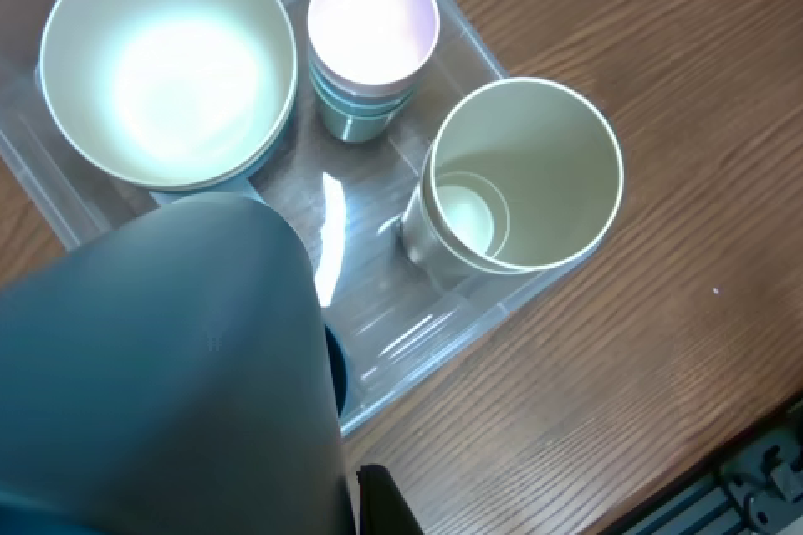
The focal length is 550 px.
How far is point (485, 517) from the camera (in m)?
0.452
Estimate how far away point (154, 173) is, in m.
0.393
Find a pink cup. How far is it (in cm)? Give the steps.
Pixel: (373, 25)
Edge pixels: (310, 43), (435, 43)
Apparent size = 435 - 310 = 125 px
Physical size ≈ 7.4 cm
Distance from the camera = focal length × physical size / apparent size = 550 × 7.4 / 125 = 32.6 cm
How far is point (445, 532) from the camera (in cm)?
45.0
